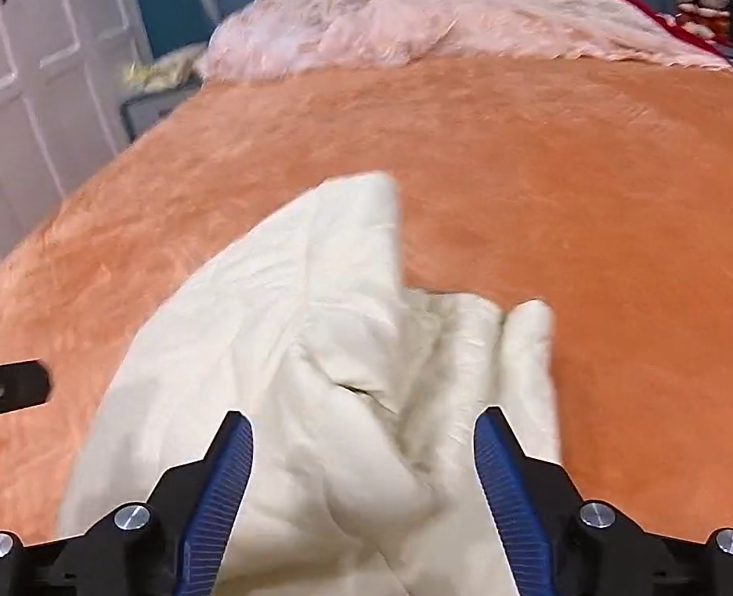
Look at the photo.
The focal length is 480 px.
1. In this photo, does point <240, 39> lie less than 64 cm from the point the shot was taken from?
No
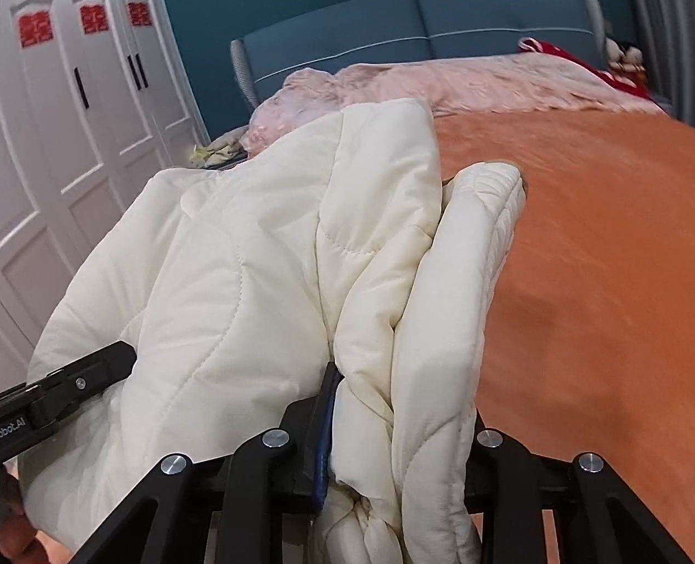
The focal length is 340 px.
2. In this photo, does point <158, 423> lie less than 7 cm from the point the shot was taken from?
No
